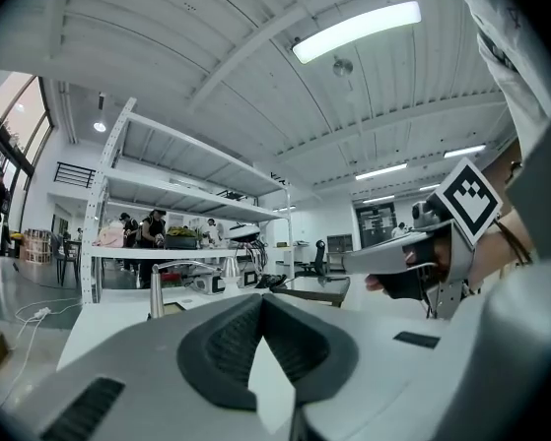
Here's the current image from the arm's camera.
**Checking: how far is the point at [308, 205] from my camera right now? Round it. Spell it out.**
Five hundred twenty-nine centimetres.

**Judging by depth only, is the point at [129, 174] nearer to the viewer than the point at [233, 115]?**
Yes.

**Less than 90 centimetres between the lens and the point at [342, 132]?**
No.

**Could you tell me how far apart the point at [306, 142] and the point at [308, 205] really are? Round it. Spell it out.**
Two hundred ninety-four centimetres.

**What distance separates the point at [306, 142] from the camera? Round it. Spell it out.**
Two hundred fifty-six centimetres.

